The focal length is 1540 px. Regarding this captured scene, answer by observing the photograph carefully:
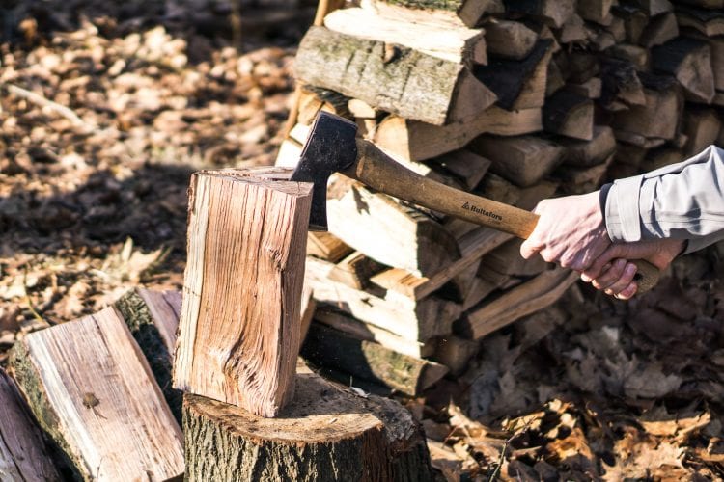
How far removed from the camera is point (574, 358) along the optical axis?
24.4 feet

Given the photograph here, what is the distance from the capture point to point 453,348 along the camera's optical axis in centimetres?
710

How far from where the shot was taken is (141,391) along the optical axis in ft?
19.6

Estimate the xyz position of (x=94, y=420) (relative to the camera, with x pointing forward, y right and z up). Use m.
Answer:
(5.71, -0.99, -0.67)

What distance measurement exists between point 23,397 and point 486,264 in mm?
2285

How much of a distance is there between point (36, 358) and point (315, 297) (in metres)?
1.59

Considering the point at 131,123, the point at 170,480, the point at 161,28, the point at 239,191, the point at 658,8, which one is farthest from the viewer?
the point at 161,28

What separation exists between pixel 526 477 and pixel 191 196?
196 cm

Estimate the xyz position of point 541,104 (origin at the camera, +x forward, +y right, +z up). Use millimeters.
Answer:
(6691, 778, 593)

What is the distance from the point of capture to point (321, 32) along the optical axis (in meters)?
6.57

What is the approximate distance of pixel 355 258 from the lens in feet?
21.9

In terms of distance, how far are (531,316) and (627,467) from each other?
63.1 inches

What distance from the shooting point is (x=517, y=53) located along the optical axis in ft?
20.8

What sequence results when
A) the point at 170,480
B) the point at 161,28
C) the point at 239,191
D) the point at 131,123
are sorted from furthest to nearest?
1. the point at 161,28
2. the point at 131,123
3. the point at 170,480
4. the point at 239,191

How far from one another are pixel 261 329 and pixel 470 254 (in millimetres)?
1897

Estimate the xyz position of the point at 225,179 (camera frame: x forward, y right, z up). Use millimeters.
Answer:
(4797, -425, 191)

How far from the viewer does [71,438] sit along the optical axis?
565cm

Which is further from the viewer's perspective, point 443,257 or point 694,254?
point 694,254

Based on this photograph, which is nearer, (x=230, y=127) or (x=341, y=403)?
(x=341, y=403)

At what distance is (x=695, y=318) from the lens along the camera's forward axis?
7.84 m

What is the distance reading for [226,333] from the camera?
5.12m

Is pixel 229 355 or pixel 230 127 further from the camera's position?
pixel 230 127

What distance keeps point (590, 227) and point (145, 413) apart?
1.85 meters
